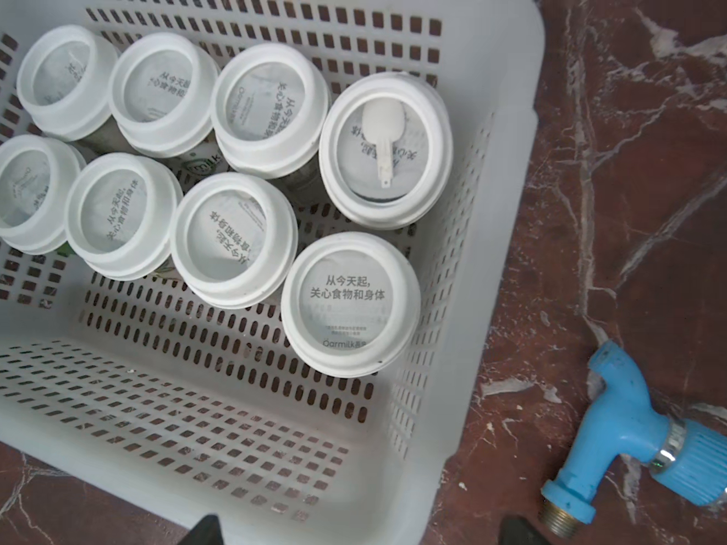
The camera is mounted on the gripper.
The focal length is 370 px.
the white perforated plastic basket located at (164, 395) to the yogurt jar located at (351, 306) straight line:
152 millimetres.
